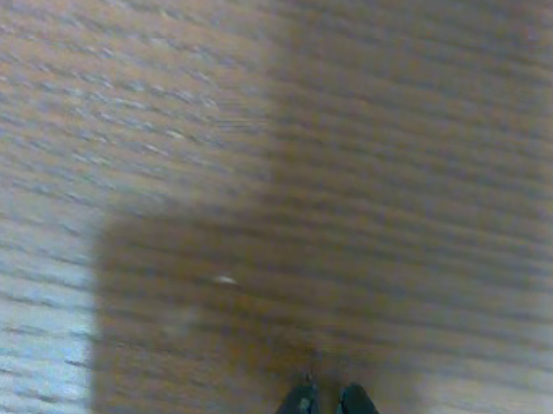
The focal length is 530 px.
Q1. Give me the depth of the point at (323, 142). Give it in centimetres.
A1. 9.5

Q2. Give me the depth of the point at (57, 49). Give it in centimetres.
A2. 9.3

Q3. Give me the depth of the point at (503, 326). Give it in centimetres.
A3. 9.8

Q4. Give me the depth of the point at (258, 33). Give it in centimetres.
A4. 9.4

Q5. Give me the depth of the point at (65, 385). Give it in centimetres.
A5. 9.5

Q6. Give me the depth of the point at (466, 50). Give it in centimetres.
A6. 9.6

